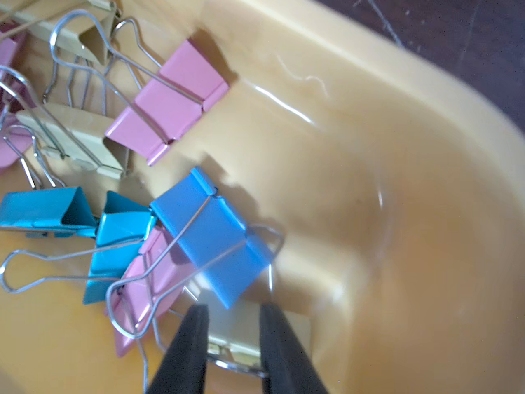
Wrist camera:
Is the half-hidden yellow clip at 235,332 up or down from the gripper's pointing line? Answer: You'd move down.
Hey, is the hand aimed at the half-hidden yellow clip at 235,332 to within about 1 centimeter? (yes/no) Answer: no
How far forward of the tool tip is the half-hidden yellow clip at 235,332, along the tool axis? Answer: Close to 1.2 centimeters.
